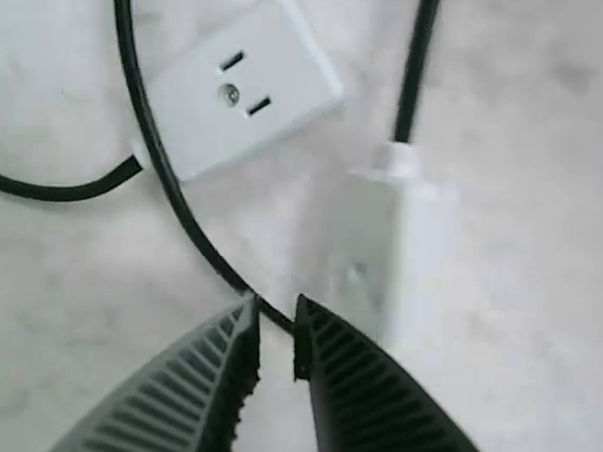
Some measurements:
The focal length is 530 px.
[request] Does the white outlet socket at (242, 93) lie beyond 8 centimetres of the camera? (Y/N)
[reply] Y
[request] In terms of distance from the camera, by what margin does the surface at (51, 74) exceed the surface at (279, 112)? A rough figure will do. Say it as you would aloud.
[reply] two centimetres
[request] Judging from the image, how far is the surface at (279, 112) from the surface at (400, 230)? A rough figure will do. Say it as you would aloud.
[reply] four centimetres
[request] Could you tell me how far apart the white outlet socket at (242, 93) and the white plug at (396, 247) really are? A rough figure will do. Say it as you would aloud.
[reply] five centimetres
[request] What is the depth value of the white plug at (396, 247)? A rough figure will do. Say it as you would aloud.
[reply] thirteen centimetres
[request] Determine the distance from the surface at (439, 19) to the surface at (192, 33). A rough figure will do. Say it as you would aloud.
[reply] six centimetres
[request] Can you tell how far the surface at (400, 230) is from the camera? A rough figure will do. Say it as you would aloud.
[reply] thirteen centimetres
